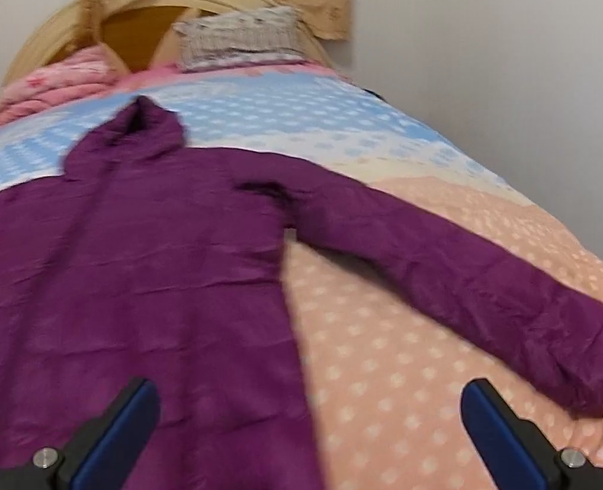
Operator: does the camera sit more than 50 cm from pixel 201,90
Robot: Yes
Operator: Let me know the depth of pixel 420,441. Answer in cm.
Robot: 17.9 cm
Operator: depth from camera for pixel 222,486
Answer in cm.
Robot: 15.4 cm
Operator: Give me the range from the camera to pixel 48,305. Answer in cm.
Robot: 24.5 cm
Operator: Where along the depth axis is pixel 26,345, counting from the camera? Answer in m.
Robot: 0.210 m
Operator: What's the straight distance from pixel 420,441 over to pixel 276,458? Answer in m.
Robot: 0.083 m
